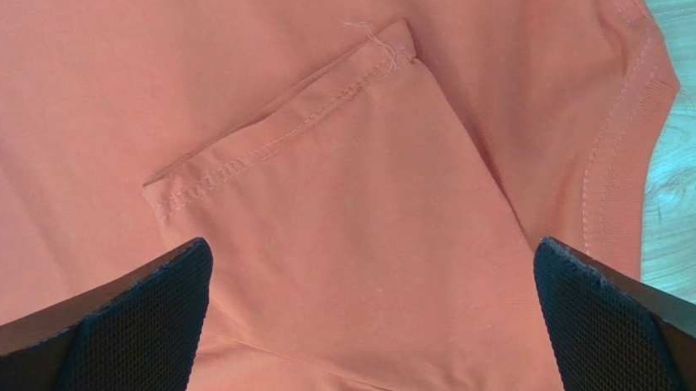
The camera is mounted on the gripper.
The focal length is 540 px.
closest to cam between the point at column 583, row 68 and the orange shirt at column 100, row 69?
The point at column 583, row 68 sits closer.

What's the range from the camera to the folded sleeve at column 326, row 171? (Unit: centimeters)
It's 26.1 centimetres away.

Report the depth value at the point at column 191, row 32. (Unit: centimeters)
Looks like 25.6 centimetres.

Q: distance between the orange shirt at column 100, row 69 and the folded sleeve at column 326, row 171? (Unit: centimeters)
Roughly 12.2 centimetres in a straight line.

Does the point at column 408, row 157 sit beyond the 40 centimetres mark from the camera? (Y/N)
N.

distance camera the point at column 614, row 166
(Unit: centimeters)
The depth is 23.7 centimetres.

